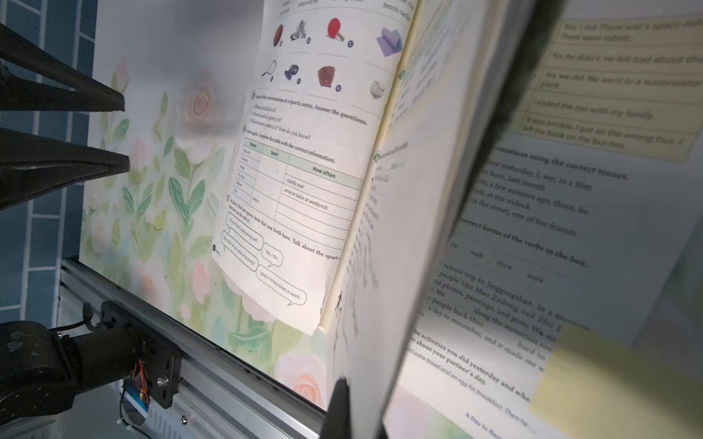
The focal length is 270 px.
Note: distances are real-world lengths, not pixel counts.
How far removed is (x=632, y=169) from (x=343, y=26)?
189mm

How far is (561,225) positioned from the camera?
152 mm

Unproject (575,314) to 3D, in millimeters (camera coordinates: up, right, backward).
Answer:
(-48, 121, -147)

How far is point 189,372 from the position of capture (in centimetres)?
29.9

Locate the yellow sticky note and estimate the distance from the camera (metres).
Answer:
(630,385), 0.136 metres

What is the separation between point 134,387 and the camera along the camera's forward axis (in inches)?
13.63

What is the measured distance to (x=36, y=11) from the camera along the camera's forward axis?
1.397 ft

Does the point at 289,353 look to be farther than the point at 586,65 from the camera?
Yes

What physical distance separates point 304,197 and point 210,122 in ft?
0.559

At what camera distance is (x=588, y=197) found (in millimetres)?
148

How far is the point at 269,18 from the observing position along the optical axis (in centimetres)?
25.5

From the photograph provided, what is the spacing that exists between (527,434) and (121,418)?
1.640 feet

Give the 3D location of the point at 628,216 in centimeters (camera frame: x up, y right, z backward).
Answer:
(0.1, 13.9, -14.1)

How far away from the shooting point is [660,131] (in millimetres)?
137

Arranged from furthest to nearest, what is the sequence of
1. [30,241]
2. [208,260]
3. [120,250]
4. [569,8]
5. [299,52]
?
[30,241]
[120,250]
[208,260]
[299,52]
[569,8]

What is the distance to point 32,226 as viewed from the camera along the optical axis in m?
0.450

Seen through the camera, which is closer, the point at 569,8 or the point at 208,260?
the point at 569,8

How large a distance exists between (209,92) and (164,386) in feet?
1.060

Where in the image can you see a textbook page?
[393, 235]
